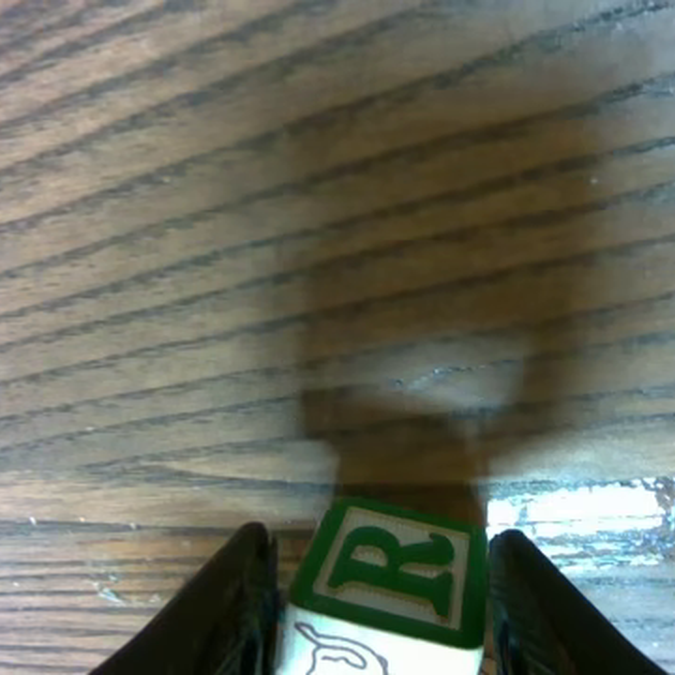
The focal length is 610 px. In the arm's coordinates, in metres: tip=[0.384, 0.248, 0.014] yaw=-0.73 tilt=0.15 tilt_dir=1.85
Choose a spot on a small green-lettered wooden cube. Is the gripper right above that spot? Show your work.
Small green-lettered wooden cube: pixel (385, 615)
Where the gripper would land: (396, 558)
Error right in the image: about 0.001 m
Error up in the image: about 0.003 m
Image right, in the arm's axes = (cos(yaw), sin(yaw)) = (cos(-0.73), sin(-0.73)) = (0.745, -0.667)
Image up, in the arm's axes = (-sin(yaw), cos(yaw)) = (0.667, 0.745)
Move = error right * image right + error up * image up = 0.001 * (0.745, -0.667) + 0.003 * (0.667, 0.745) = (0.003, 0.002) m
Goal = tip + move = (0.384, 0.248) + (0.003, 0.002) = (0.387, 0.250) m
Distance to move = sqrt(0.003^2 + 0.002^2) = 0.004 m
Lined up (within 0.02 m)? 0.004 < 0.02, so yes
